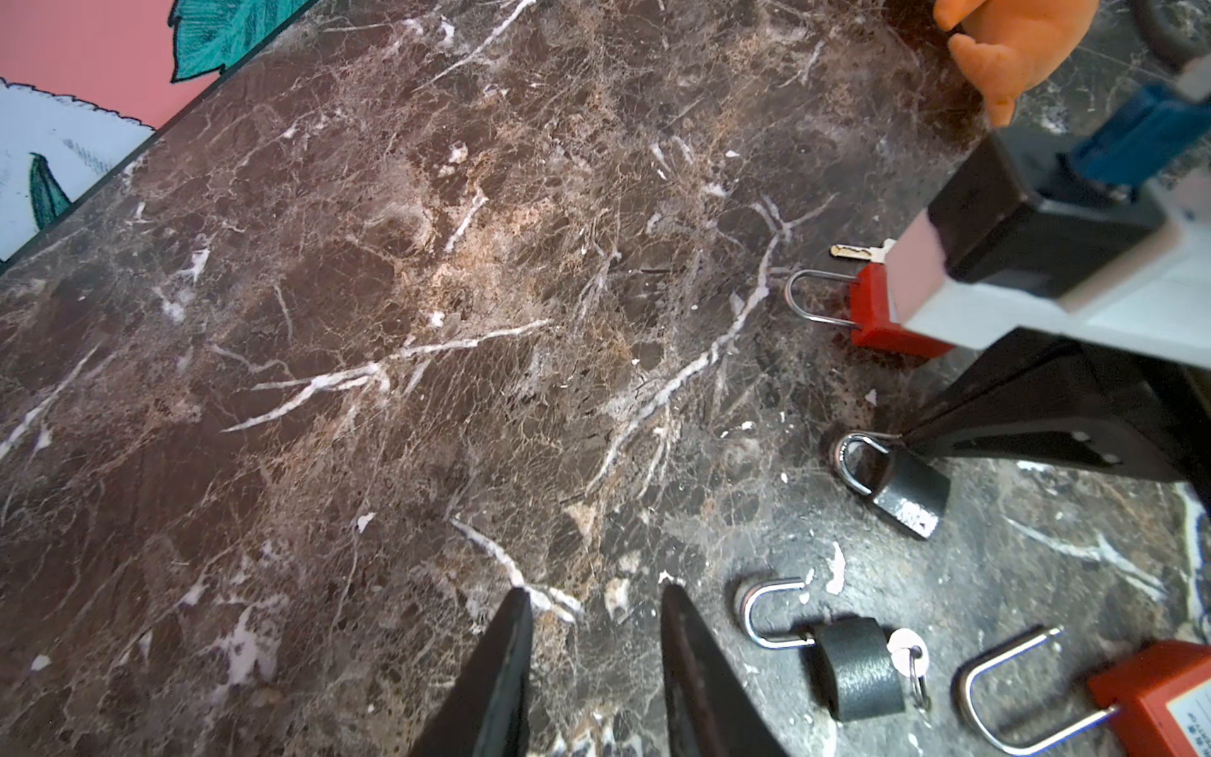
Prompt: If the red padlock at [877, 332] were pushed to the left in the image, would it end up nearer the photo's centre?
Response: yes

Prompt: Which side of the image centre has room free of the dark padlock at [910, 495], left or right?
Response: left

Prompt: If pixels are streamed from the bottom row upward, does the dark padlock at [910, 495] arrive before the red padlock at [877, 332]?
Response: yes

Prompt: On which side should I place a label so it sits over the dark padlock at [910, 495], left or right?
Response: right

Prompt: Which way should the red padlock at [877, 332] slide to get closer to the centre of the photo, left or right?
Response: left

